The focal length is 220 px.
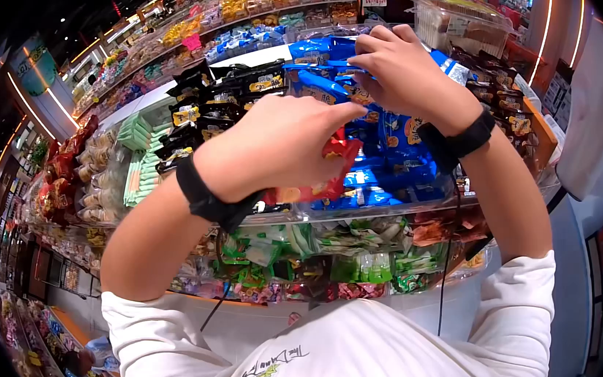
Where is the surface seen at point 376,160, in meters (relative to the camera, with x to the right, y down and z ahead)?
(0.124, -0.047, 0.355)

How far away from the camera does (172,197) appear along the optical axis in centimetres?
15.8

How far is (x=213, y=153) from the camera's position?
16.8 centimetres

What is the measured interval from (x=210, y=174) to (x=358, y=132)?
0.297m

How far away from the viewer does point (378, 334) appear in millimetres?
271

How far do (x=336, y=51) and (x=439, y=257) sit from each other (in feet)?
2.722

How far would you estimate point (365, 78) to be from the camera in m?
0.261

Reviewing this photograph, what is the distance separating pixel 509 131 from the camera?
0.895 ft

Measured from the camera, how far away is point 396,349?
21.7 cm

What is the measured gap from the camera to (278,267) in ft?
2.819

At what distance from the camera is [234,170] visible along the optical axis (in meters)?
0.161

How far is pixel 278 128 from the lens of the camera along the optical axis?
0.174 meters

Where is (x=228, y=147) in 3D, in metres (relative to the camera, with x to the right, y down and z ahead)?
(-0.057, -0.032, 0.168)

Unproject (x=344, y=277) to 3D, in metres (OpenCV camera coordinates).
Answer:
(0.159, 0.331, 0.781)
